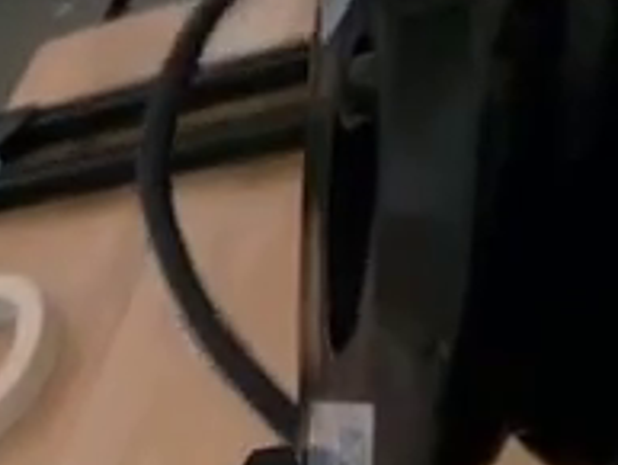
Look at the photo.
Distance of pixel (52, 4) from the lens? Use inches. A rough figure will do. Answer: About 111 in from the camera.
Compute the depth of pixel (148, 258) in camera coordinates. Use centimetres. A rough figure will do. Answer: 57 cm from the camera.
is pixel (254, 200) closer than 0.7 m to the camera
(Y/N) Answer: Y
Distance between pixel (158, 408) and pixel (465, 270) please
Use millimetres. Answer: That's roughly 429 mm.
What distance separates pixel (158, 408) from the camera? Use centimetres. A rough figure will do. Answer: That's 49 cm.
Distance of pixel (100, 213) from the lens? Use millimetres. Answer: Somewhere near 619 mm.
